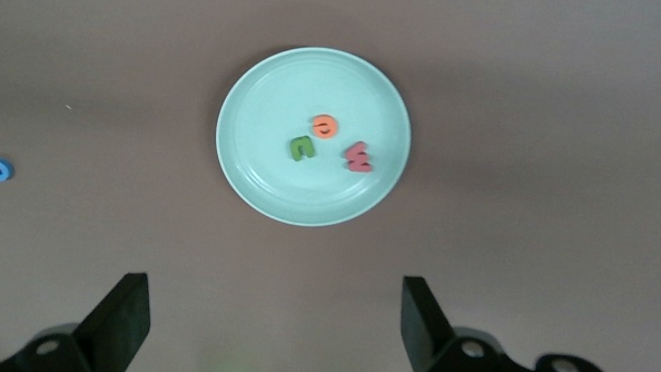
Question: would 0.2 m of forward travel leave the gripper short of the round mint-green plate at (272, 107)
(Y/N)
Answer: Y.

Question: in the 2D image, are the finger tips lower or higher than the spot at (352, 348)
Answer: Higher.

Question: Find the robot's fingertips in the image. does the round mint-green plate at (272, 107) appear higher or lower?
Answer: Higher.

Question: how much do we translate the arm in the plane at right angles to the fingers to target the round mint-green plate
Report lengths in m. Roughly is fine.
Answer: Left 0.02 m; up 0.05 m.

